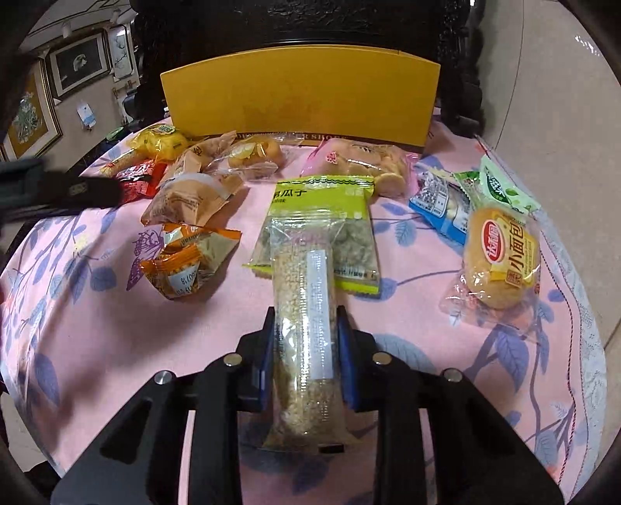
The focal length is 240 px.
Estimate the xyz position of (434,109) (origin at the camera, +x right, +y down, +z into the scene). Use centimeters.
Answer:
(27.3, -31.8, 39.8)

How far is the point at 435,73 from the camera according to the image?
158mm

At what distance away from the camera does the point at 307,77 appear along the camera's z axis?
7.54 inches

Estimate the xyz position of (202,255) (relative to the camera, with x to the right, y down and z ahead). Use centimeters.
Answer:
(-6.5, 0.0, 13.6)

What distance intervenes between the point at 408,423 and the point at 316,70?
0.265 meters

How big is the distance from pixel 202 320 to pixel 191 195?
9.1 cm

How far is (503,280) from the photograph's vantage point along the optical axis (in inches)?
4.33

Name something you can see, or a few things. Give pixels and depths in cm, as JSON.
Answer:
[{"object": "round bread pack", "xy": [501, 256], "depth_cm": 11.2}, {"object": "blue packet", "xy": [439, 202], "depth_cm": 16.8}, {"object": "green seed packet", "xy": [354, 241], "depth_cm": 14.6}, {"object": "pink biscuit bag", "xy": [361, 163], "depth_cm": 18.6}]

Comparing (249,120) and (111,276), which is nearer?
(111,276)

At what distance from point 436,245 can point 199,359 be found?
179 mm

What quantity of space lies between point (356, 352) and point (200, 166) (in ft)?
0.699

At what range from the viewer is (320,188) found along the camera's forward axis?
177 mm

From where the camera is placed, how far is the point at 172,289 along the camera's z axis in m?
0.128

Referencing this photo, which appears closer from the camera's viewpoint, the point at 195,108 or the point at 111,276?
the point at 111,276

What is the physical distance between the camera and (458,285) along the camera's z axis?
0.143 metres

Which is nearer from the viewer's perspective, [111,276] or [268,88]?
[111,276]

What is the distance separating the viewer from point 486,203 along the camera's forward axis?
157mm

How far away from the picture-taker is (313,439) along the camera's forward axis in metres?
0.079
